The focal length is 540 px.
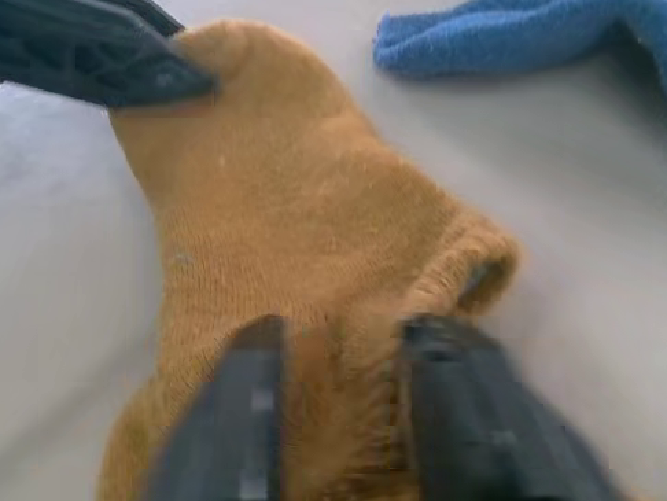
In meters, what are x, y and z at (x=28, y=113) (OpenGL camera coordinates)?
(-0.117, 0.053, -0.202)

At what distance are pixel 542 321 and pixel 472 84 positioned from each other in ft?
0.308

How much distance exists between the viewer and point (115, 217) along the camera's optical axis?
6.57 inches

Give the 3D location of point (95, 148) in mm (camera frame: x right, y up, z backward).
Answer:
(-84, 36, -187)

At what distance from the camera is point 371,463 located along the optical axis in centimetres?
8.9

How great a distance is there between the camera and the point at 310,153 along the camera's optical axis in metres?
0.148

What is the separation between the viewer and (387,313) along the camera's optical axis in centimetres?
10.9

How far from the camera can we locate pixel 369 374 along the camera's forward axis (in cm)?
10.0

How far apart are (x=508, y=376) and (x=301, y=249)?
63 mm

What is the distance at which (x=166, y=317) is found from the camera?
11.8 centimetres

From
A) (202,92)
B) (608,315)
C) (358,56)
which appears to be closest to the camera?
(608,315)

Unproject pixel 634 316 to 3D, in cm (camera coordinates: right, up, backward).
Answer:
(7.2, -1.6, -13.3)

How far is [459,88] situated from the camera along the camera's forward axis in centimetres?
19.0

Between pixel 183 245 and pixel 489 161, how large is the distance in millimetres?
95

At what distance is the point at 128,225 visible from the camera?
16.4 centimetres

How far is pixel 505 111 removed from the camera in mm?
180

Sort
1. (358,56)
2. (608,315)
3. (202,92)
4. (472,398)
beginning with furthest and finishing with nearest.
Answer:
(358,56), (202,92), (608,315), (472,398)

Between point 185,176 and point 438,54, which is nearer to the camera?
point 185,176

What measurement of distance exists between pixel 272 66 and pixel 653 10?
0.106m

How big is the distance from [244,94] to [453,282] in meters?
0.091

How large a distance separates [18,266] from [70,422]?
58 millimetres

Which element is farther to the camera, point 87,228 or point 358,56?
point 358,56

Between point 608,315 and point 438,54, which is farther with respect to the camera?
point 438,54
